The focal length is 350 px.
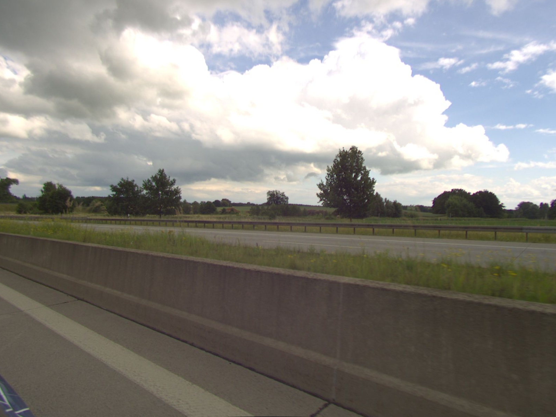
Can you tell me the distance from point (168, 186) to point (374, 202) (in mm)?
37542

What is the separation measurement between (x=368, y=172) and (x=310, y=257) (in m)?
27.1

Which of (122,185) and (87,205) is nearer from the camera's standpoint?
(87,205)

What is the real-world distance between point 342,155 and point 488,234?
17.5 m

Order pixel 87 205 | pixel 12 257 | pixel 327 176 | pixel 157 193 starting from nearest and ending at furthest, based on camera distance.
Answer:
pixel 87 205 < pixel 12 257 < pixel 327 176 < pixel 157 193

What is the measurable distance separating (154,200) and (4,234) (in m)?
50.4

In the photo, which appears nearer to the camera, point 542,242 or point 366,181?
point 542,242

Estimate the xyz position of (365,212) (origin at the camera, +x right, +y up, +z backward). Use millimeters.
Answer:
(8919, -437, -35724)

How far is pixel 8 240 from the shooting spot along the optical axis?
9.38m

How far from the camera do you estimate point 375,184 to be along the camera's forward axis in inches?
1453

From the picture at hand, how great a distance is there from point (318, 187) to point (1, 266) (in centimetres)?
3166

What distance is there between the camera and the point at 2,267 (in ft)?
30.3

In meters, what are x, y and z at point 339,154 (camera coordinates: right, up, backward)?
(6.61, 5.65, -37.38)

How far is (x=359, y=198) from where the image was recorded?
3508 centimetres

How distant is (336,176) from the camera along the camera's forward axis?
39325 millimetres

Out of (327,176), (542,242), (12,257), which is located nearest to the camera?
(12,257)

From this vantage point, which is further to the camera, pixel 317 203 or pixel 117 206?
pixel 117 206

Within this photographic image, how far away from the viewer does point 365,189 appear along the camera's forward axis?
34.6 meters

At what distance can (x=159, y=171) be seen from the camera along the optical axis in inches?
2438

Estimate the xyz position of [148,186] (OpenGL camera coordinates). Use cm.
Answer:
(-2300, 384, -6100)

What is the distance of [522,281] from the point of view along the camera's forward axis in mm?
2666

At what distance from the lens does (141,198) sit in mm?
59923

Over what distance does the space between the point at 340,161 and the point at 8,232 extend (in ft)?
106
